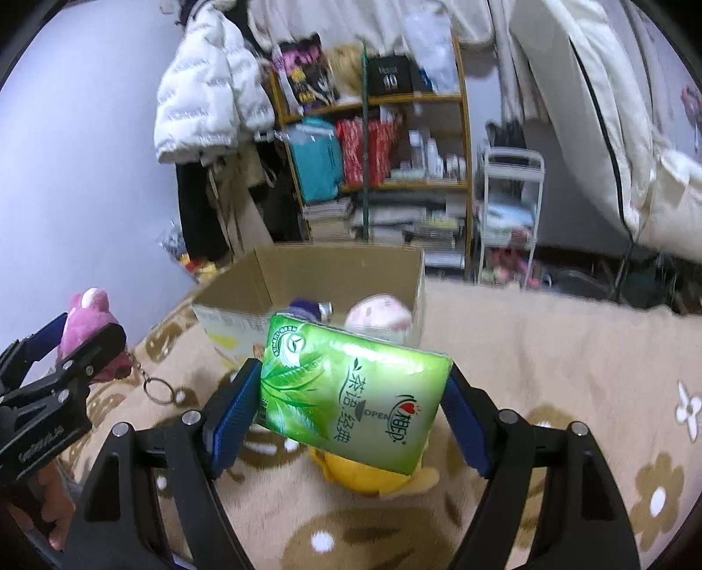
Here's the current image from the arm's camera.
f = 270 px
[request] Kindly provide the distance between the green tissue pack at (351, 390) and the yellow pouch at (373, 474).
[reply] 14.0 centimeters
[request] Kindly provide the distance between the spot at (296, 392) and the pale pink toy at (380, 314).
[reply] 21.2 centimeters
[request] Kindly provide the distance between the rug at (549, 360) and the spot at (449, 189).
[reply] 83.0 centimeters
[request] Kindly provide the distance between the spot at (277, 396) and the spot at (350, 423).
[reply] 3.0 centimeters
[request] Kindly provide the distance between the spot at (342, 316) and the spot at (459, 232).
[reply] 78.3 centimeters
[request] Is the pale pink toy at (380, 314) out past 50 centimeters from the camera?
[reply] no
